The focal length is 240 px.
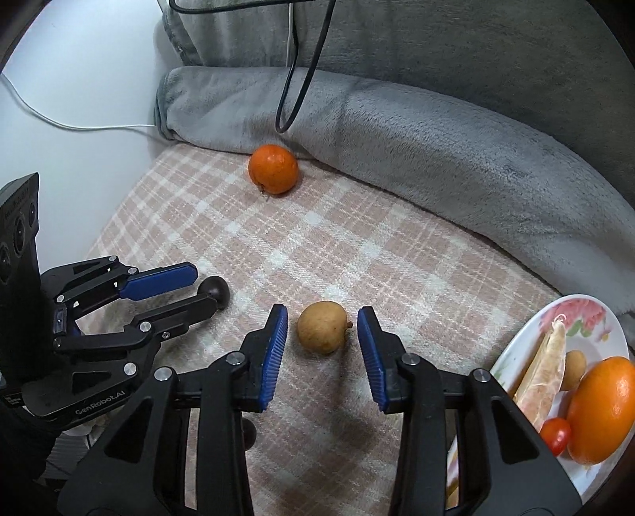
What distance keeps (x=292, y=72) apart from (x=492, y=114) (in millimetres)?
160

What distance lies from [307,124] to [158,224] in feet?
0.571

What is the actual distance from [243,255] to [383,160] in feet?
0.393

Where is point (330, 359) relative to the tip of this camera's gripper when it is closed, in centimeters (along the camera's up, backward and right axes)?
(-2.7, -0.3, 0.5)

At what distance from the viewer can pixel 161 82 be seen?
210mm

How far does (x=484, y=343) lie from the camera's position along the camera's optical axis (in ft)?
0.385

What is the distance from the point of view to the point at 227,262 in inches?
6.82

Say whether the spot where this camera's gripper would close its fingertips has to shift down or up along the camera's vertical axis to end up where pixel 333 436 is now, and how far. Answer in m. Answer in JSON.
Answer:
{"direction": "down", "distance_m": 0.070}

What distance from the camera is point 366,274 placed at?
152 mm

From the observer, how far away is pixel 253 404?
0.206 feet

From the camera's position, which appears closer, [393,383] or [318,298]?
[393,383]

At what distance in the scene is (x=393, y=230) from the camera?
0.163m

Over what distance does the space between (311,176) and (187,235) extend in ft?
0.395

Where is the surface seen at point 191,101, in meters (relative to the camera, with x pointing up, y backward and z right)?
(0.180, -0.224, -0.154)

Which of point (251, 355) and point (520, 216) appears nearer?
point (251, 355)

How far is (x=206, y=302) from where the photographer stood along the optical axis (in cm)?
13.6

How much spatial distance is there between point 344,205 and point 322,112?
71 mm

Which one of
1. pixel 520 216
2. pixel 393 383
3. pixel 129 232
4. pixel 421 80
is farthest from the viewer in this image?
pixel 129 232

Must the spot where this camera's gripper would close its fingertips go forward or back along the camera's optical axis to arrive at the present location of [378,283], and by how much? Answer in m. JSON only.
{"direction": "forward", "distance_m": 0.019}

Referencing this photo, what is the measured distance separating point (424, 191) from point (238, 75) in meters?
0.217

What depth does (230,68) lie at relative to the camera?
0.209 m

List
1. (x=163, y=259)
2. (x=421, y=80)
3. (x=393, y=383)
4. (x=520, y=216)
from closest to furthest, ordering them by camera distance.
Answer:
(x=393, y=383), (x=520, y=216), (x=421, y=80), (x=163, y=259)

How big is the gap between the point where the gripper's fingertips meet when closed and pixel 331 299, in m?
0.022

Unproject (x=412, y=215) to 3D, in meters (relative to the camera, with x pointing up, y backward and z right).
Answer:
(0.025, -0.165, 0.066)

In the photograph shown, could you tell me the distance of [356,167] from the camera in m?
0.173

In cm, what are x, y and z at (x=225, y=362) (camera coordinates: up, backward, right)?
(-3.8, -7.3, -3.2)
